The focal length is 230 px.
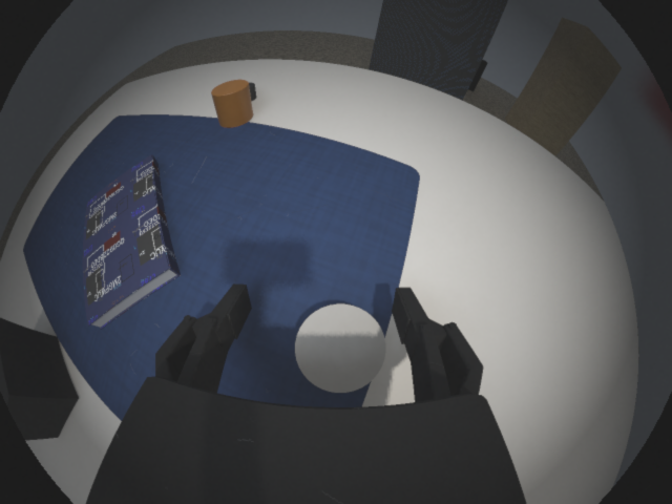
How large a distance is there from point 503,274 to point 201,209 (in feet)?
1.049

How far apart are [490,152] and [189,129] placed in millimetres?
478

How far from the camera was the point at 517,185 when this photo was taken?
0.271m

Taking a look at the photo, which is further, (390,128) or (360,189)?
(390,128)

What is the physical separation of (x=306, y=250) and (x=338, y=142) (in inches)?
5.76

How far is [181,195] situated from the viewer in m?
0.196

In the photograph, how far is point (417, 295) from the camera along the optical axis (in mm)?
179

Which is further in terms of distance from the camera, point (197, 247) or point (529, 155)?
point (529, 155)

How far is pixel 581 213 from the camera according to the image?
0.291 metres

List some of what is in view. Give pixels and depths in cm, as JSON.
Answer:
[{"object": "book", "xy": [126, 244], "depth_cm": 14.8}, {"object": "cylinder", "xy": [340, 348], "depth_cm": 13.5}]

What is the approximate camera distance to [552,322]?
178 mm

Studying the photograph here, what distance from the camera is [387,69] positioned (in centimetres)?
111.2

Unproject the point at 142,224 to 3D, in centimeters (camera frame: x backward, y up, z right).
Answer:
(-15.8, 2.6, -18.3)

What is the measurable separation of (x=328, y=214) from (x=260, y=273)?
0.078 metres

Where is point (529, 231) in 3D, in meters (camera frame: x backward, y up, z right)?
(-0.231, 0.028, 0.268)

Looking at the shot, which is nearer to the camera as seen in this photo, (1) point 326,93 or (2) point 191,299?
(2) point 191,299

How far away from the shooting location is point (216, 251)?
175 mm

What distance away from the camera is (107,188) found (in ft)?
0.561
